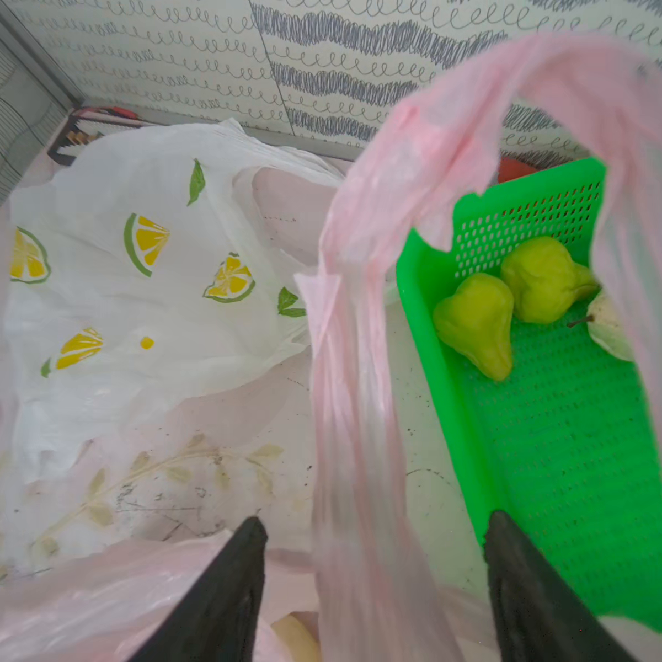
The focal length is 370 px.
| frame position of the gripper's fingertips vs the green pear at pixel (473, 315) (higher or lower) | Lower. |
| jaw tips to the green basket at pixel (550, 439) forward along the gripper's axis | 19.1 centimeters. |
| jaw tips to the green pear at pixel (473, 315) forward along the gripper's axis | 22.3 centimeters. |
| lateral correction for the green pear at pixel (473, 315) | Right. |
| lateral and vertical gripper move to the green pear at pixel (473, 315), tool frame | Right 8.4 centimeters, down 4.7 centimeters. |
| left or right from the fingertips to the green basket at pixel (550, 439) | Right. |
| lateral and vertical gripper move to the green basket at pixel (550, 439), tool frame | Right 15.8 centimeters, down 14.5 centimeters. |
